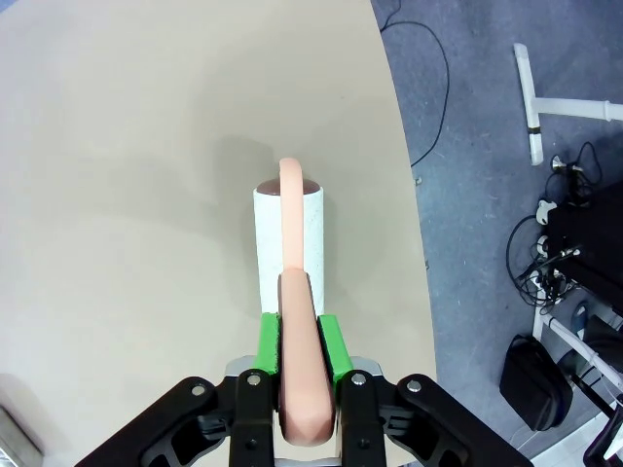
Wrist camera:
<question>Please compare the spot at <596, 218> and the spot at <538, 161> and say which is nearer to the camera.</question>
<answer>The spot at <596, 218> is the nearer one.</answer>
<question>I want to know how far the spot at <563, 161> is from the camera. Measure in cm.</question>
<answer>It's 111.3 centimeters away.</answer>
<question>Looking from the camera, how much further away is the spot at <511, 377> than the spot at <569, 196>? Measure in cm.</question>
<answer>by 17.5 centimeters</answer>
